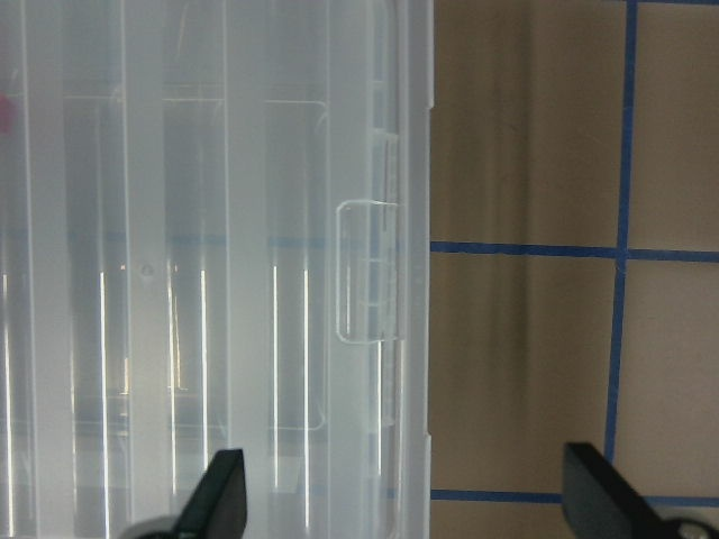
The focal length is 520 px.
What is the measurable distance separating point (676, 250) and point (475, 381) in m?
0.226

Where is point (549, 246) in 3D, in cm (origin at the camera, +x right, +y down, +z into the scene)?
(17.7, -2.2, 49.2)

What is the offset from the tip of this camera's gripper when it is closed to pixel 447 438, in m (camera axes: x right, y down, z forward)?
(0.071, 0.104, 0.341)

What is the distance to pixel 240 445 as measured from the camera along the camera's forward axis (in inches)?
14.72

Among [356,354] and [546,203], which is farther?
[546,203]

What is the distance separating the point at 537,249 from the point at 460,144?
0.403 feet

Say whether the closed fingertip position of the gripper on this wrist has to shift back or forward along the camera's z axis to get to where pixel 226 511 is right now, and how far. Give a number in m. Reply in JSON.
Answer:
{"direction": "back", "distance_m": 0.034}

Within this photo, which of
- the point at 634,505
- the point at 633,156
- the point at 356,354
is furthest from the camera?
the point at 633,156

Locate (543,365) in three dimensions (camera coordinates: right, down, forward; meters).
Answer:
(0.173, 0.091, 0.498)

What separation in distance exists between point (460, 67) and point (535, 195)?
13.8 cm

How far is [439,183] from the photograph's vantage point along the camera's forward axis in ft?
1.602

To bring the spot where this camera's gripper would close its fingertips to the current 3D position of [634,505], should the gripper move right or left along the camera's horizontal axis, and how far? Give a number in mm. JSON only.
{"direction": "right", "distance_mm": 47}

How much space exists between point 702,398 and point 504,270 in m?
0.229

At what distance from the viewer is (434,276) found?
0.493 metres

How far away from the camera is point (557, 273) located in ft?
1.618

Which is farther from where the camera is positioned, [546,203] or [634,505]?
[546,203]

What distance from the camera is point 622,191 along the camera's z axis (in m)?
0.489

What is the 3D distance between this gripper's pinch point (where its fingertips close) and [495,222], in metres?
0.364

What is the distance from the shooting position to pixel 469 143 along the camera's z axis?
1.596ft

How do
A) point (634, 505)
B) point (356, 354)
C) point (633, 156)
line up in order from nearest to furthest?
point (634, 505) → point (356, 354) → point (633, 156)

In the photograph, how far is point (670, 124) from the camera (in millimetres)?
486

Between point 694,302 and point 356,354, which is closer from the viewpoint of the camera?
point 356,354

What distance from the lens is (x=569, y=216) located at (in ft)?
1.609

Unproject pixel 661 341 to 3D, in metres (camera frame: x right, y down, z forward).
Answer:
(0.285, 0.069, 0.497)

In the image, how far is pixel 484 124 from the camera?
48.6cm

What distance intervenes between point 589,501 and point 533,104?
0.426 m

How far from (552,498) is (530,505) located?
22mm
